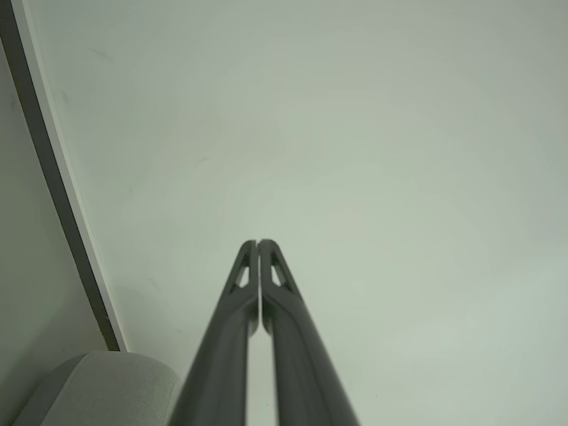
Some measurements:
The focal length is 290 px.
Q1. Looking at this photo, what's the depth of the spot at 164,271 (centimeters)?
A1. ~74.6 cm

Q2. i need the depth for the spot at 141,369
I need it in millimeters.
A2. ~594 mm

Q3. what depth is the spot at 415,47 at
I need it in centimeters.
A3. ~56.4 cm

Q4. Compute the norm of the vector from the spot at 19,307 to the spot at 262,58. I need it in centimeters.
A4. ~70.8 cm

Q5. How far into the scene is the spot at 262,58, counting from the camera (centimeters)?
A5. ~54.9 cm

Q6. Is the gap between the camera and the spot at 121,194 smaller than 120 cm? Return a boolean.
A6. True

